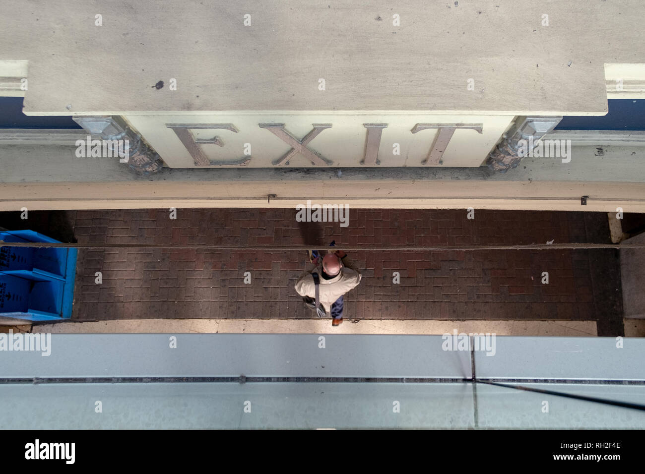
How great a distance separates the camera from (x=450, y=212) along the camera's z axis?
5.49 meters

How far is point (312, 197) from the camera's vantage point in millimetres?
3705

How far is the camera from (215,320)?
206 inches

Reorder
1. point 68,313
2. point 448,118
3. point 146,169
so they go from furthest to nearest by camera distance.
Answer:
point 68,313 > point 146,169 > point 448,118

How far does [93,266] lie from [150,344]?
13.0 ft

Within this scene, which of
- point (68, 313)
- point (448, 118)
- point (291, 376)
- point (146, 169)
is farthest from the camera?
point (68, 313)

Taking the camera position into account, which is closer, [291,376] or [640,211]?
[291,376]

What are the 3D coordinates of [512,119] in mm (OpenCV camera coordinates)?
(1213, -753, 2500)

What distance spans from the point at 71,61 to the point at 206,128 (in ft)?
2.81

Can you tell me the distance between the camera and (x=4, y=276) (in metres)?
4.41

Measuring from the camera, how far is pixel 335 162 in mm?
3266

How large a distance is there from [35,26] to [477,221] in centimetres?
509

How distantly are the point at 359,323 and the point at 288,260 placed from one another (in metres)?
1.27

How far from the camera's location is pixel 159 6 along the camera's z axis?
2.42 metres

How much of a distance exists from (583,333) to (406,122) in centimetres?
439

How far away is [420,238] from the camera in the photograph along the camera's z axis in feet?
17.6

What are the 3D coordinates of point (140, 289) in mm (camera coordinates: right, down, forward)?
(-2481, 719, 5320)

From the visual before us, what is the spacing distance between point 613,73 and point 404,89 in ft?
4.34

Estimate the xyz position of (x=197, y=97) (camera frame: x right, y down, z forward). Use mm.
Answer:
(-759, -846, 2377)

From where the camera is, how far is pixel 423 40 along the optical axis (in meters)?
2.39

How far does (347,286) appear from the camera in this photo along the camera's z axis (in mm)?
4426

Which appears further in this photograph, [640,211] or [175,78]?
[640,211]

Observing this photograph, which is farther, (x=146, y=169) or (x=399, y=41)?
(x=146, y=169)
